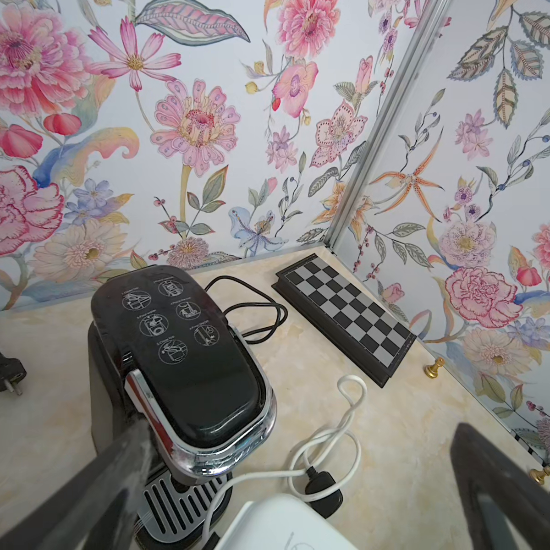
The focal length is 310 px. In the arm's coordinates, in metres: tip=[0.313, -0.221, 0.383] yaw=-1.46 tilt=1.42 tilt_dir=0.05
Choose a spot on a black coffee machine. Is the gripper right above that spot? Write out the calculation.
Black coffee machine: at (191, 362)
Where the gripper would land: below the image
Error right in the image ≈ -0.049 m
Error up in the image ≈ 0.114 m
Image right, in the arm's axes = (cos(yaw), sin(yaw)) = (cos(-1.46), sin(-1.46)) = (0.111, -0.994)
Image up, in the arm's axes = (-sin(yaw), cos(yaw)) = (0.994, 0.111)
Move = error right * image right + error up * image up = -0.049 * (0.111, -0.994) + 0.114 * (0.994, 0.111) = (0.108, 0.061) m
Goal = tip + move = (0.313, -0.221) + (0.108, 0.061) = (0.421, -0.160) m
Distance to move = sqrt(0.108^2 + 0.061^2) = 0.124 m
Lined up (within 0.02 m)? 0.124 >= 0.02, so no
